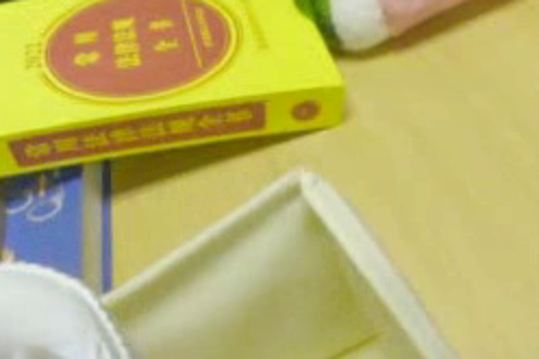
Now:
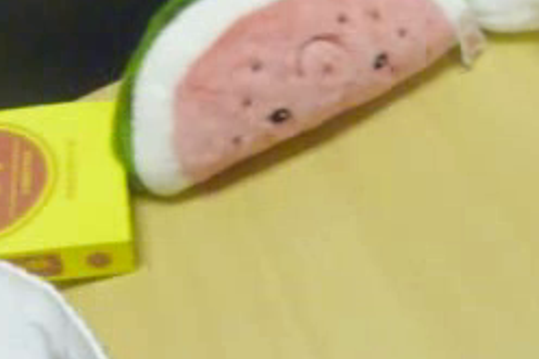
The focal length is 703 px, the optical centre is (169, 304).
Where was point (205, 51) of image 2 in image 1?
out of view
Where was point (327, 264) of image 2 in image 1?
out of view
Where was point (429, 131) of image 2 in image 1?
out of view
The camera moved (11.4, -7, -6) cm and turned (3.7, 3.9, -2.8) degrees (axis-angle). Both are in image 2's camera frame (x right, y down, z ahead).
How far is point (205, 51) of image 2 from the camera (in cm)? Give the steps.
Same point in image 1: out of view, so can't triangulate
Depth ~ 44.4 cm
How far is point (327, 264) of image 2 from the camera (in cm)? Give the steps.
Same point in image 1: out of view, so can't triangulate
Depth ~ 45.8 cm
